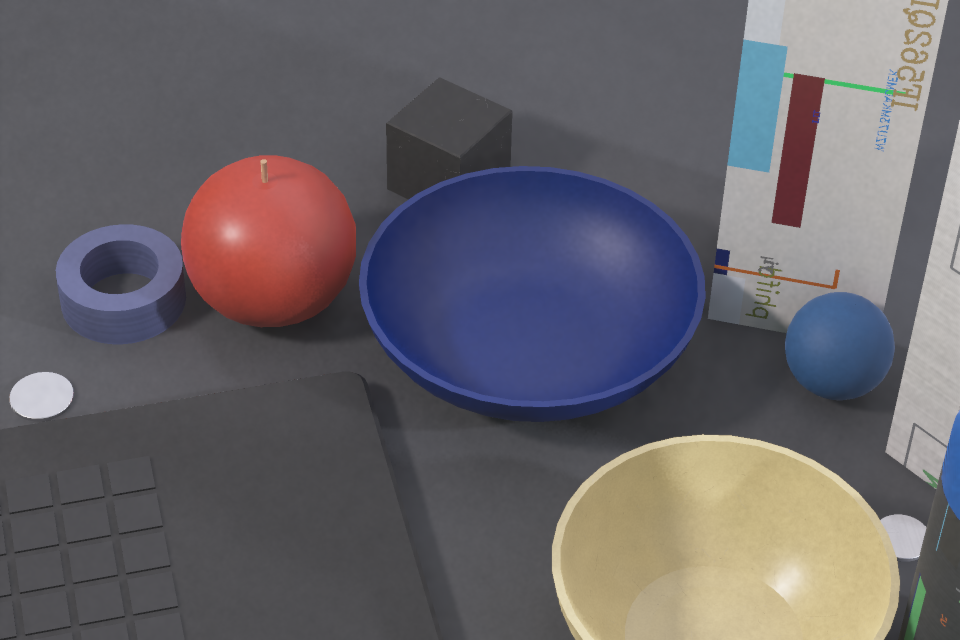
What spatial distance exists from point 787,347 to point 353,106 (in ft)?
0.819

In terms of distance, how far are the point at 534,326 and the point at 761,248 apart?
0.098 metres

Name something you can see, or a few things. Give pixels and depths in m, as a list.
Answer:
- cube [445, 138]: 0.918 m

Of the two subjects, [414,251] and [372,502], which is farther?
[414,251]

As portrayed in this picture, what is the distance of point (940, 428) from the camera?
2.675ft

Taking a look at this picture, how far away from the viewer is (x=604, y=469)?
77.9cm

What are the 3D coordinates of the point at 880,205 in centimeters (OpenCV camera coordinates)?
(15.4, -4.4, 83.5)

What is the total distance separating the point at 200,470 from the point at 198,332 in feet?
0.283

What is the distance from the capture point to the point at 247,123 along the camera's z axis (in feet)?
3.226

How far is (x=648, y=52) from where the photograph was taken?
1.025 meters

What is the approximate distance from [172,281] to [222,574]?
14.8 centimetres

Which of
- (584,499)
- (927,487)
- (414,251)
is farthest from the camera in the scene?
(414,251)

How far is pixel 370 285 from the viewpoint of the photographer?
865mm

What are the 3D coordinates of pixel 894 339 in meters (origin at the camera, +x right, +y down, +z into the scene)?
(0.170, 0.008, 0.893)

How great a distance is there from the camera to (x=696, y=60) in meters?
1.021

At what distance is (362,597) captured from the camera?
77.9cm

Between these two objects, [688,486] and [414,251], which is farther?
[414,251]

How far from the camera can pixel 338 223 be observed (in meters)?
0.862
